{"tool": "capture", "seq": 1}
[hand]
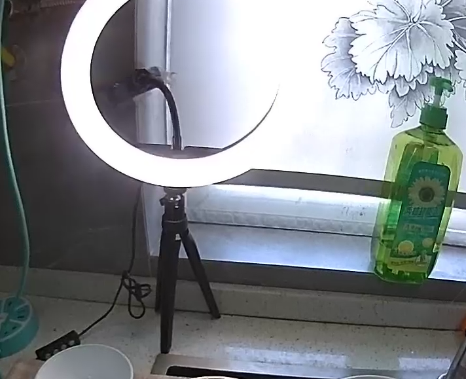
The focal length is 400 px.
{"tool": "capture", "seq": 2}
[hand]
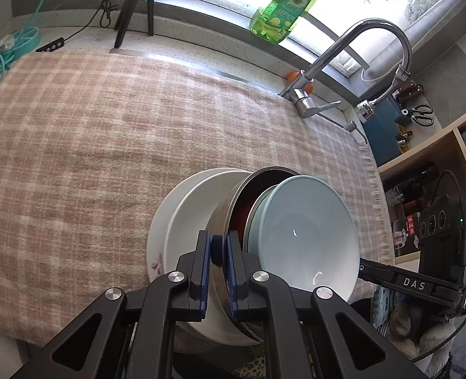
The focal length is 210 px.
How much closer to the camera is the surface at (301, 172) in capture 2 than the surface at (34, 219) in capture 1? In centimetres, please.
24.5 cm.
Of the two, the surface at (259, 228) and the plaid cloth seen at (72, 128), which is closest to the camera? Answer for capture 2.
The surface at (259, 228).
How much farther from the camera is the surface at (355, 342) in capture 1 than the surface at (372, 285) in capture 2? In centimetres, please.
15.2 cm.
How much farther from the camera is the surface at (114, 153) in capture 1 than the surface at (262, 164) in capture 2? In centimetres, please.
12.2 cm.
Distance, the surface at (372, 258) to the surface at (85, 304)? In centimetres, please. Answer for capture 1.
45.8 cm.
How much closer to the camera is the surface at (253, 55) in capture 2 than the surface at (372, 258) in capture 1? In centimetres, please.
9.2 cm.
